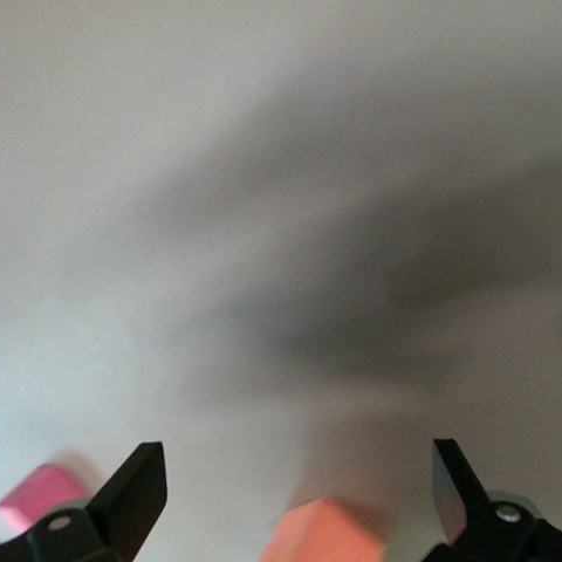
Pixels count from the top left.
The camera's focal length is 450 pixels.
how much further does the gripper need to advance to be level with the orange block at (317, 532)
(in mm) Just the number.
126
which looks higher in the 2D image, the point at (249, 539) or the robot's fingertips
the robot's fingertips
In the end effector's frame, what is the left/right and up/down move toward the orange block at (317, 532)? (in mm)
right 4; down 123
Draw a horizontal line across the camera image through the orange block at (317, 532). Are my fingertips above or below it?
above
